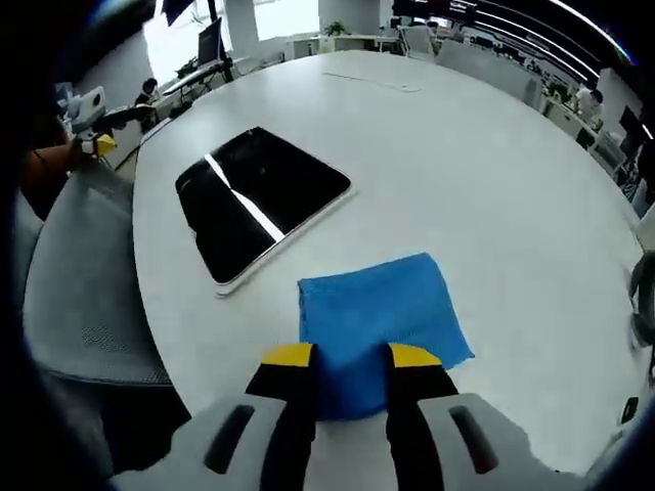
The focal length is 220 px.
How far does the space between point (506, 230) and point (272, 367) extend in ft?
0.772

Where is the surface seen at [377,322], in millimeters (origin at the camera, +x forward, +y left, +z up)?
(131, -23, -47)

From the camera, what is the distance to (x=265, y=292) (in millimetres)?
160

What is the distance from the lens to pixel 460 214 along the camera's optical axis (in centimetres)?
18.8

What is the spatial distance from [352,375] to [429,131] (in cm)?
32.4

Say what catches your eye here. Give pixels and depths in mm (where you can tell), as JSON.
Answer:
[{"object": "mirror", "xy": [262, 194]}, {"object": "cloth", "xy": [378, 312], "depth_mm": 135}, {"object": "grey mesh chair", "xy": [83, 287]}]

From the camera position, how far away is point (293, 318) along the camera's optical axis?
0.490 ft

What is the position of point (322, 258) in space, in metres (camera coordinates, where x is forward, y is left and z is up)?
(0.172, 0.014, -0.007)

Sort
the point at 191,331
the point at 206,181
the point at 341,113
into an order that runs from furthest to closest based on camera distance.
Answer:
the point at 341,113
the point at 206,181
the point at 191,331

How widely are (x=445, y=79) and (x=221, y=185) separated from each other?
0.738 meters

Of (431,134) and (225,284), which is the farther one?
(431,134)

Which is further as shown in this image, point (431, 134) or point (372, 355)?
point (431, 134)

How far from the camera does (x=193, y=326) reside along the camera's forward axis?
146 mm

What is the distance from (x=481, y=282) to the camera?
6.01 inches

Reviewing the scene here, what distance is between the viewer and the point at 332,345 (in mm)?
124

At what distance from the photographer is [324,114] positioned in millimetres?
303

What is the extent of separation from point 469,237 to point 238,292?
0.208 meters

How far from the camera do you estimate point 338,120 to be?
28.8 cm
